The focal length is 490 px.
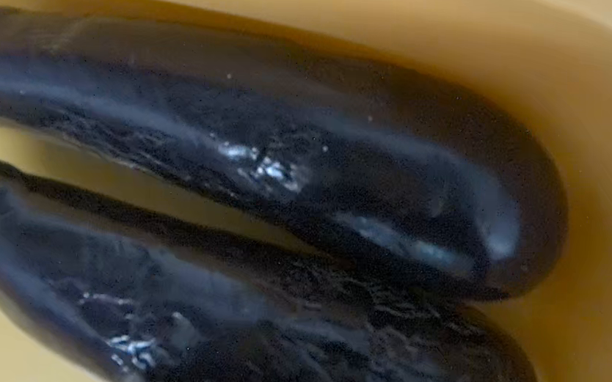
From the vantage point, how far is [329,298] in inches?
3.65

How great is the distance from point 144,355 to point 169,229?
0.021 m

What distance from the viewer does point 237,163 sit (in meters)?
0.090

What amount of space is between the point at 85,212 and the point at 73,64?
0.088ft

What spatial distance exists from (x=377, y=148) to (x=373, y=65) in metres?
0.016

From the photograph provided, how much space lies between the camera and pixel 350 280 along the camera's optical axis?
0.095m

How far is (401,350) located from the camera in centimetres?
9.0

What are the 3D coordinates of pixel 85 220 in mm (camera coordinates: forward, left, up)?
(97, 42, -5)

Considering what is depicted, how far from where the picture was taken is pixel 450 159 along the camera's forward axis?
0.277 feet

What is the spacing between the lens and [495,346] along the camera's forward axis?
95 millimetres

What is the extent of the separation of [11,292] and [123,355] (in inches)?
0.97

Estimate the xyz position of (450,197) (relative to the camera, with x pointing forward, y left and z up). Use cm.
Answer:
(8.5, -2.5, -0.1)

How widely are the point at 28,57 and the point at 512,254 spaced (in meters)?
0.097

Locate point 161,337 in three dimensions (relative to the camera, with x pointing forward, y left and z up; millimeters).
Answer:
(93, 26, -24)

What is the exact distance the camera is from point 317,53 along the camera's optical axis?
0.092 m

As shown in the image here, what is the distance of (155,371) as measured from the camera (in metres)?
0.093

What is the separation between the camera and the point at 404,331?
0.092m
